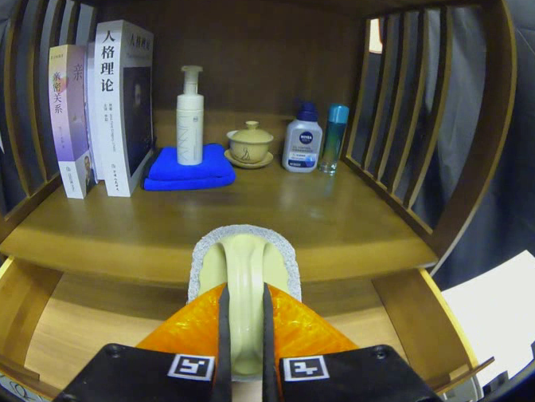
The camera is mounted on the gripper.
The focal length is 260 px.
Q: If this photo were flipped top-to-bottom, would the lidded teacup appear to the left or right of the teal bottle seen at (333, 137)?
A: left
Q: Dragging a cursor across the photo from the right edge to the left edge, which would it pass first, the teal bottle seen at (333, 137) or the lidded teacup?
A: the teal bottle
